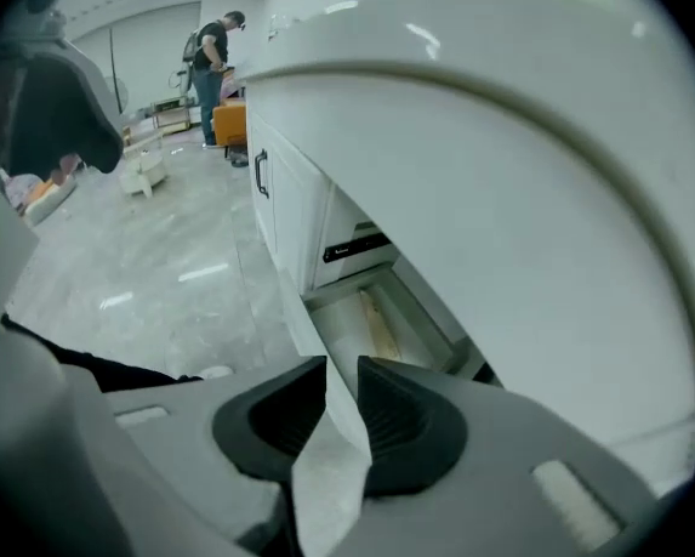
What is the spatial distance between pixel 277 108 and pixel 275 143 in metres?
0.059

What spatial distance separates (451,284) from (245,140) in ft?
7.114

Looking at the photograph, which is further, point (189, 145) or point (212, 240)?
point (189, 145)

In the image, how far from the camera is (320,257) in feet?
0.925

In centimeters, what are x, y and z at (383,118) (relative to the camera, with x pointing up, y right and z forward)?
(8.4, 2.0, 7.7)

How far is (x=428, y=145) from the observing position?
6.6 cm

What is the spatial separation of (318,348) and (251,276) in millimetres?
729

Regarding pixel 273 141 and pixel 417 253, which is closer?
pixel 417 253

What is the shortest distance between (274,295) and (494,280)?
81.0cm

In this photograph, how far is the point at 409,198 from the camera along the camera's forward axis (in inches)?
3.48

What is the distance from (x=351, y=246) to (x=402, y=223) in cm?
19.1

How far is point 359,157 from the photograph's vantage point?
106 mm

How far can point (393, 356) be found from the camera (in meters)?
0.347

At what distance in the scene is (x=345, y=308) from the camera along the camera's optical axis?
385mm

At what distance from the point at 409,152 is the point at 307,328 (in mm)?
213

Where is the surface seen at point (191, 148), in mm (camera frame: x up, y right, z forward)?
(1649, -2004, 1567)

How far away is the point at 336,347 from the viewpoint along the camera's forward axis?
1.092 feet

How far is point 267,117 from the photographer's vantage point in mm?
252

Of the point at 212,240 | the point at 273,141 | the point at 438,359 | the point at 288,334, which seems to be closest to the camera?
the point at 273,141

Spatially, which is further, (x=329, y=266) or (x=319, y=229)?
(x=329, y=266)

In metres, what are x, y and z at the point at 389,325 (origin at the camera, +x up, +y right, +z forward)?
(-0.101, 0.090, 0.383)

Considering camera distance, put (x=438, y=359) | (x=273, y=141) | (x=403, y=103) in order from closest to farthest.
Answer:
(x=403, y=103), (x=273, y=141), (x=438, y=359)

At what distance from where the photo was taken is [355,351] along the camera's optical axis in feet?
1.113
